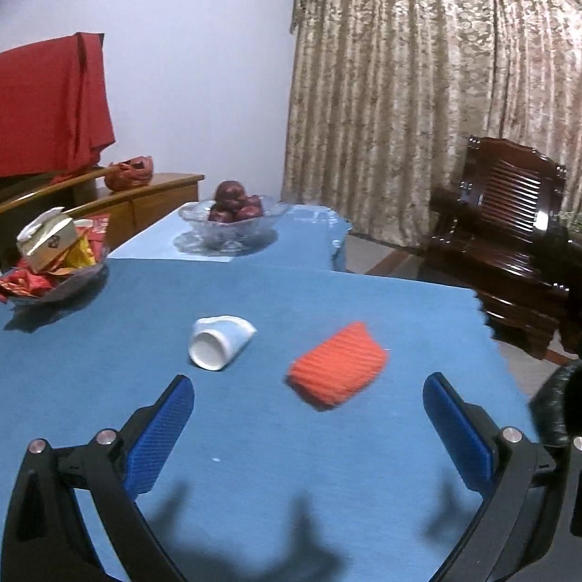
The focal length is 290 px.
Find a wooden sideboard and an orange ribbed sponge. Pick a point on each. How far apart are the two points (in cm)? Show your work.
Wooden sideboard: pixel (136, 209), depth ≈ 107.9 cm
Orange ribbed sponge: pixel (343, 364), depth ≈ 30.1 cm
Difference across the image ≈ 93.8 cm
Depth difference = 107.9 − 30.1 = 77.8 cm
Total distance = √(difference across the image² + depth difference²) = √(93.8² + 77.8²) = 121.9 cm
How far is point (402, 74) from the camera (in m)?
1.579
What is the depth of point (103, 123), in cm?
82.8
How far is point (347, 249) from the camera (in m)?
2.047
